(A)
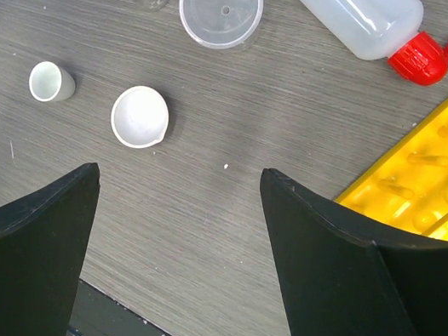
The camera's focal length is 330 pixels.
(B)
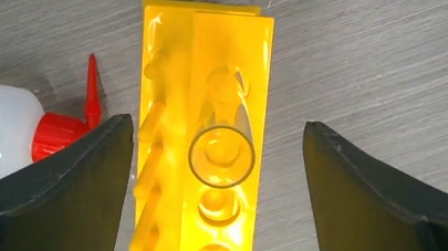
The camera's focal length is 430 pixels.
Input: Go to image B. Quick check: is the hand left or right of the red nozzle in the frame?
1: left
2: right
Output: 2: right
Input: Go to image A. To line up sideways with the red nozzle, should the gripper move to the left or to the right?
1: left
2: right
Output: 2: right
